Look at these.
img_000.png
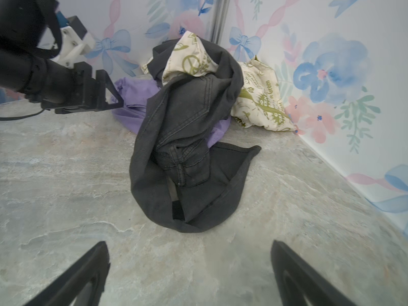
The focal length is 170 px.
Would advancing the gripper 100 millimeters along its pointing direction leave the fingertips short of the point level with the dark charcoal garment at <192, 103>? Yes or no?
yes

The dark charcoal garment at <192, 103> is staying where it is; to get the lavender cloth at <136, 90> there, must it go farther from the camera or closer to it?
closer

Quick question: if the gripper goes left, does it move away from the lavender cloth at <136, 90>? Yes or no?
no

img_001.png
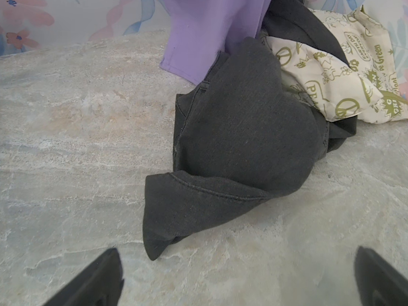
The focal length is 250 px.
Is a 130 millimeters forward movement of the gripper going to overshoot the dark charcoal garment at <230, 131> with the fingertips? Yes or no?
no

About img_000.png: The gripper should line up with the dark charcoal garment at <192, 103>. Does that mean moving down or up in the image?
up

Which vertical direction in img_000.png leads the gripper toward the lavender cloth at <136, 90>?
up

